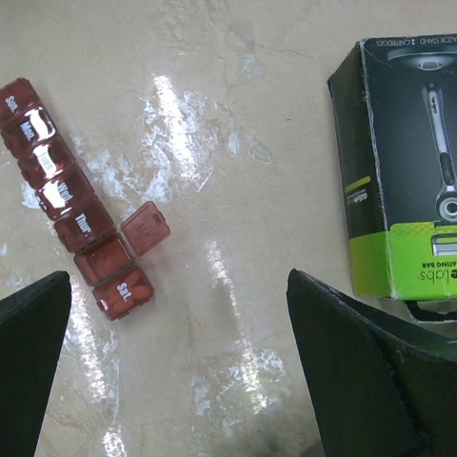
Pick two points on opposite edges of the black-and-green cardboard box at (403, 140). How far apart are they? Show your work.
Physical size ≈ 18.2 cm
Opposite edges: (403, 37), (403, 299)
Size in the image = 299 - 37 = 262 px
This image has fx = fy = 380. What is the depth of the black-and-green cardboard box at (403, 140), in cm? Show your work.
Distance = focal length × physical size / size in the image = 380 × 18.2 / 262 = 26.4 cm
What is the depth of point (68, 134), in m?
0.31
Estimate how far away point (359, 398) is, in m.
0.09
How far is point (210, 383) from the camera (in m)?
0.28
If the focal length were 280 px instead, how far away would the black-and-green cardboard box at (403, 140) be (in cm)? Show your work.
Distance = focal length × physical size / size in the image = 280 × 18.2 / 262 = 19.5 cm
